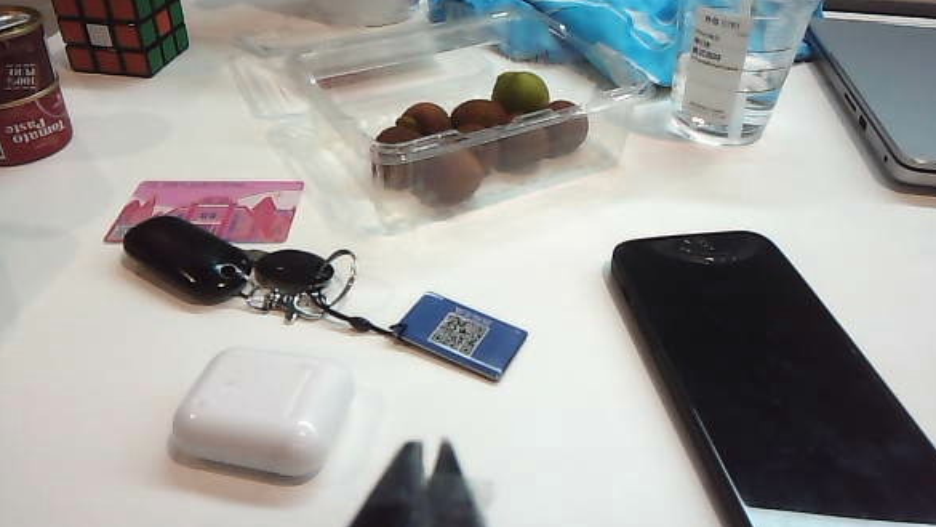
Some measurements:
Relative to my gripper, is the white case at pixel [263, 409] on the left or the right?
The lateral correction needed for the white case at pixel [263, 409] is to the left.
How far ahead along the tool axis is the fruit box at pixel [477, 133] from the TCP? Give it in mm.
The fruit box at pixel [477, 133] lies ahead of the gripper tips, along the gripper axis, by 240 millimetres.
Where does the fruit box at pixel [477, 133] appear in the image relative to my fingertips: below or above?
In the image, the fruit box at pixel [477, 133] is above the fingertips.
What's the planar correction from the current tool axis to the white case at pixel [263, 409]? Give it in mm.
In the gripper's frame, pointing the fingers straight at the white case at pixel [263, 409] calls for a shift of 70 millimetres to the left and 104 millimetres down.
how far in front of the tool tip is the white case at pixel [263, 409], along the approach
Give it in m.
Ignoring sideways offset, the white case at pixel [263, 409] is ahead of the fingertips along the gripper's pointing direction by 0.109 metres.
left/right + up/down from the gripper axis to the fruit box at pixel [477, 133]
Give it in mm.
In the gripper frame, pointing the fingers straight at the fruit box at pixel [477, 133] calls for a shift of 3 millimetres to the left and 65 millimetres down.
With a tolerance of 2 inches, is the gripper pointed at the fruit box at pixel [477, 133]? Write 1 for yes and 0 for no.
0
